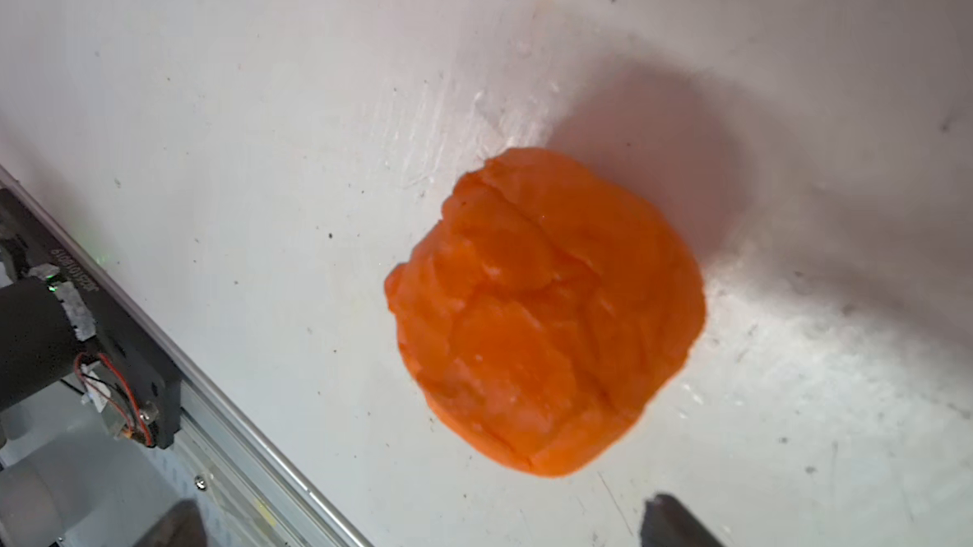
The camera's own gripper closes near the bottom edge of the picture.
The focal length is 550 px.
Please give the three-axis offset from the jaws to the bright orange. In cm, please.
right 1.8 centimetres, up 3.6 centimetres, forward 1.4 centimetres
